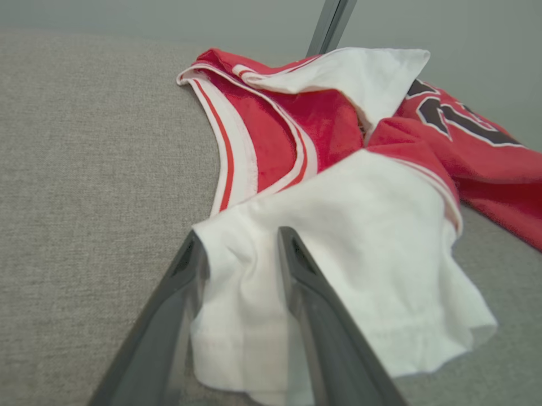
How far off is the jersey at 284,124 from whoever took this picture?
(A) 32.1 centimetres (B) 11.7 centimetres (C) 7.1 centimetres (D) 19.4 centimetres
D

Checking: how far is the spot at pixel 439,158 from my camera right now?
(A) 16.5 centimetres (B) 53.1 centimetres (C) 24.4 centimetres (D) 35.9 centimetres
A

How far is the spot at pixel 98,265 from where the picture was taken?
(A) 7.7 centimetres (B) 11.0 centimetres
B

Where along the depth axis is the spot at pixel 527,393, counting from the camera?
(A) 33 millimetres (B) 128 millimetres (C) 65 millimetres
B

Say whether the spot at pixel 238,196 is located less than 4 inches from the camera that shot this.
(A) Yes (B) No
B

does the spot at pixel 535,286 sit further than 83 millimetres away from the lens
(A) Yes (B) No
A

